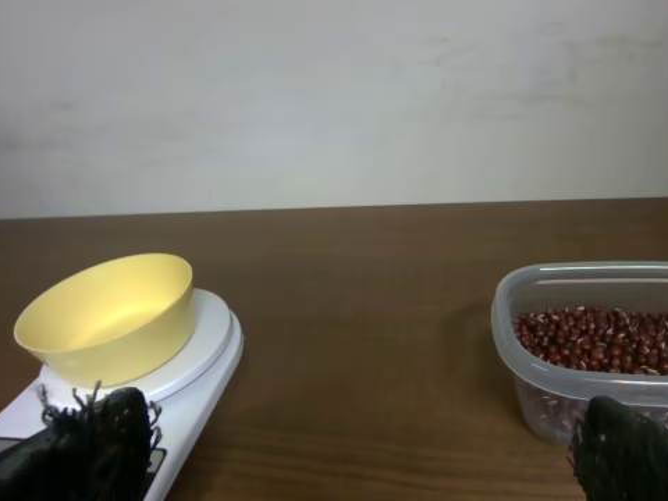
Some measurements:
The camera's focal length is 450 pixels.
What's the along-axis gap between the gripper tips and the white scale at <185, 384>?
176 millimetres
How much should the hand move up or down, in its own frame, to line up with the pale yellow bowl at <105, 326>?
down by 139 millimetres
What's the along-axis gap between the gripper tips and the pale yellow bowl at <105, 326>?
235 millimetres
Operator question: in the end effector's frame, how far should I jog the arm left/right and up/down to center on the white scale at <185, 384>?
left by 130 millimetres, down by 147 millimetres
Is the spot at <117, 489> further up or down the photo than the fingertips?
down
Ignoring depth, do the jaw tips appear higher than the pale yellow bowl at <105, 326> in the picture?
no
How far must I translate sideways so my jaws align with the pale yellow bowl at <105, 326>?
left by 218 millimetres
